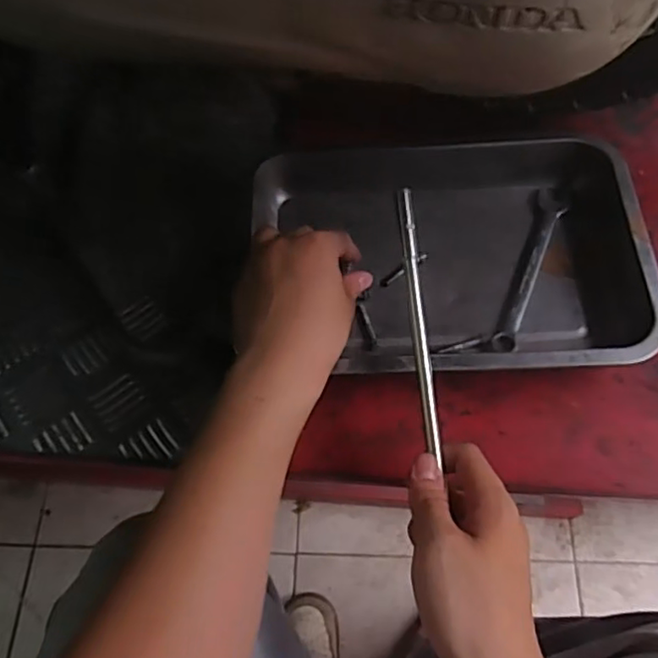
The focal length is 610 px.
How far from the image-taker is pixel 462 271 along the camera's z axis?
501mm

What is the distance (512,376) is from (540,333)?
0.148 feet

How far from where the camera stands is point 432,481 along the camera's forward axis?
0.364 metres

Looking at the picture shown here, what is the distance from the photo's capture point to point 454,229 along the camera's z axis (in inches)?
20.55

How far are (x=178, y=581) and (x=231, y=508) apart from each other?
45 mm

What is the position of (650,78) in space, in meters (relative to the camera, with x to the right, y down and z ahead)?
(0.244, -0.190, 0.460)

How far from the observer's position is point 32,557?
920 millimetres

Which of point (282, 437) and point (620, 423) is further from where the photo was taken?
point (620, 423)

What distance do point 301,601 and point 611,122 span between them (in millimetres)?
698

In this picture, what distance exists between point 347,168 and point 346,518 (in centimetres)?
56.1

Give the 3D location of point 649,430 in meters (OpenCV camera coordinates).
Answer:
(0.230, 0.072, 0.435)

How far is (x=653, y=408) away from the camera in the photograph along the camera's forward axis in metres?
0.443

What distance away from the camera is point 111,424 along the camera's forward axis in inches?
17.99

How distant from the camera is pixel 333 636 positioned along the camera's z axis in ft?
2.713

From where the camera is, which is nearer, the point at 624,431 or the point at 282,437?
the point at 282,437

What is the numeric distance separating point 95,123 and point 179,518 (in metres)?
0.430

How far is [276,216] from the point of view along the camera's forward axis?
0.528 meters

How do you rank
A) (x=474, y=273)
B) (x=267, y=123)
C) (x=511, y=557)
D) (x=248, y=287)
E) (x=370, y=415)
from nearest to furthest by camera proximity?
1. (x=511, y=557)
2. (x=248, y=287)
3. (x=370, y=415)
4. (x=474, y=273)
5. (x=267, y=123)

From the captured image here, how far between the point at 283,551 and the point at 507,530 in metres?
0.623

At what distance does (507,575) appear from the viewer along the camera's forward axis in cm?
31.9

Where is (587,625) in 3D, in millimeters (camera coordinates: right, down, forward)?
(207, 238, 487)

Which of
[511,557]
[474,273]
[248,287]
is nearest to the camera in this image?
[511,557]

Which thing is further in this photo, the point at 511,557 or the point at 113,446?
the point at 113,446
